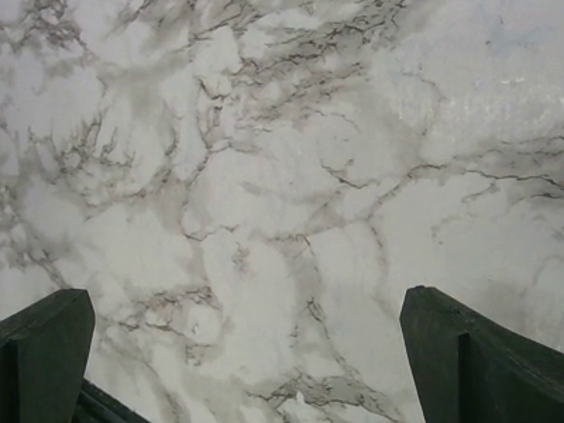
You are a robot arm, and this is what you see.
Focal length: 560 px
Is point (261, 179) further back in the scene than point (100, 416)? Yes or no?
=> No.
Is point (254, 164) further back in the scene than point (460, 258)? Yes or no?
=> Yes.
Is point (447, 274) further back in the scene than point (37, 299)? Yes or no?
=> No.
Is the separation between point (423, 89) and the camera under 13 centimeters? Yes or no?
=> No.
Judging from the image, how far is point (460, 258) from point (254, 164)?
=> 12.9 centimeters.
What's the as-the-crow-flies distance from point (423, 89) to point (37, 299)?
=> 45.9 centimeters.
